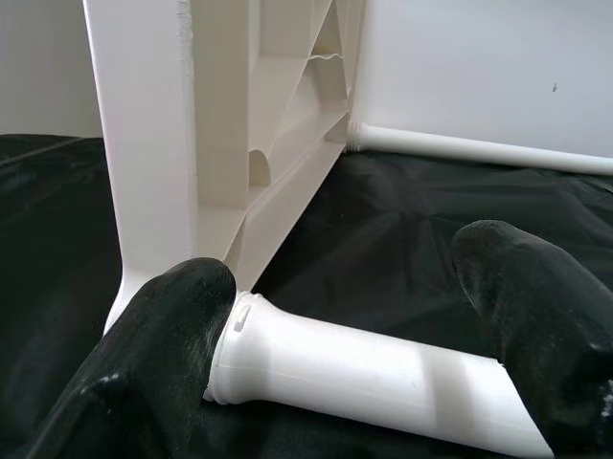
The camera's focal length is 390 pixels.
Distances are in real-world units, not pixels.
Quick check: how far is the spot at pixel x=318, y=331 from the spot at pixel x=495, y=143?
=> Roughly 511 millimetres
Quick check: how far is the spot at pixel x=283, y=422 from the spot at pixel x=319, y=363?
=> Roughly 29 millimetres
Quick check: how far is the spot at pixel x=331, y=295 from the spot at pixel x=290, y=281?
=> Roughly 30 millimetres
Please identify which of the spot at pixel x=283, y=422 and the spot at pixel x=401, y=232 is nearest the camera.
=> The spot at pixel x=283, y=422
So how far away from us is the spot at pixel x=319, y=363 in this picture?
=> Roughly 149 millimetres
For this photo, is the spot at pixel x=318, y=331 or the spot at pixel x=290, y=281 closer to the camera?
=> The spot at pixel x=318, y=331
Find the depth of the spot at pixel x=331, y=295.
=> Roughly 252 millimetres
Find the distance between the spot at pixel x=495, y=143 and the camera.
=> Roughly 561 millimetres
